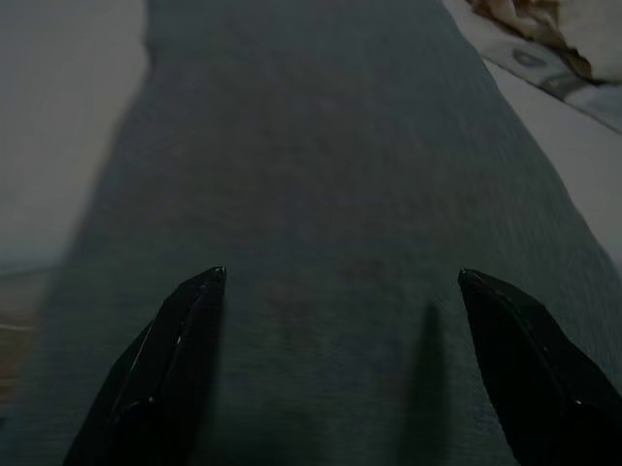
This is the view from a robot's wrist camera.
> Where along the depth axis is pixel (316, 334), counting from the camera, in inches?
4.6 inches
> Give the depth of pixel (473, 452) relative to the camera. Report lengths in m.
0.105 meters
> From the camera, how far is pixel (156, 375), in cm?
7.0 centimeters
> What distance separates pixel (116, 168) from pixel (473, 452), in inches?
6.3 inches
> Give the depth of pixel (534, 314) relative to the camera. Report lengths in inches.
3.3 inches
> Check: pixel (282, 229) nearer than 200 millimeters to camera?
yep
